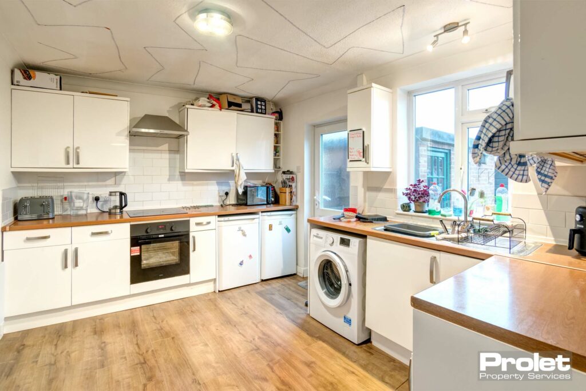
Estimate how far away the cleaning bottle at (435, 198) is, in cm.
270.1
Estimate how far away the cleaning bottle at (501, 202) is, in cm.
225.4
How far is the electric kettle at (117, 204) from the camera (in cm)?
317.9
